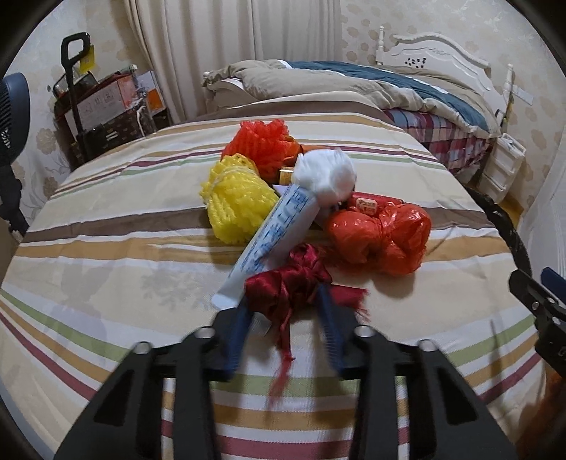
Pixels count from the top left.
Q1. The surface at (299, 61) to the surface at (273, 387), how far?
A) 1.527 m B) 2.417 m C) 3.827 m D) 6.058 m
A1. A

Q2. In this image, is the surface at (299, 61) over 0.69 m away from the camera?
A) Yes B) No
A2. A

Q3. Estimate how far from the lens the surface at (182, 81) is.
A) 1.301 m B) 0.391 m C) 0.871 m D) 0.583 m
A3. A

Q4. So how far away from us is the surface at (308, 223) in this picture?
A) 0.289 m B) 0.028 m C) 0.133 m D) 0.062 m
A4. C

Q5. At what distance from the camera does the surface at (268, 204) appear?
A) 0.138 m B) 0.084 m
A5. A

